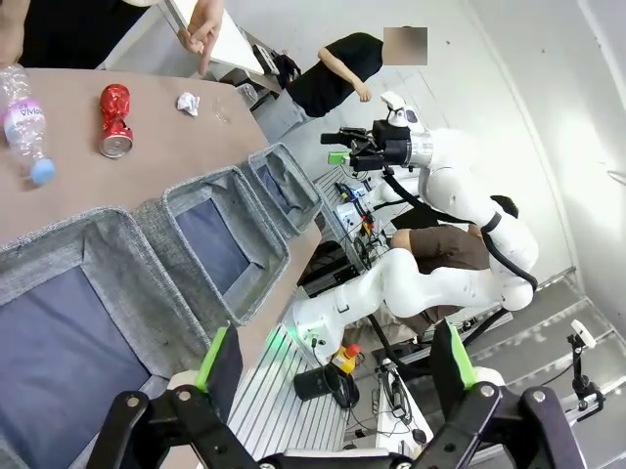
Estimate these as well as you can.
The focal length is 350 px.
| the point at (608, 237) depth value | 237.4 cm. |
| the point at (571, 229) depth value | 307.4 cm. |
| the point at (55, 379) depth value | 26.5 cm. |
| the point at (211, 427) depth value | 8.5 cm. |
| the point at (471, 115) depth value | 323.4 cm. |
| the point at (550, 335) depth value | 285.2 cm. |
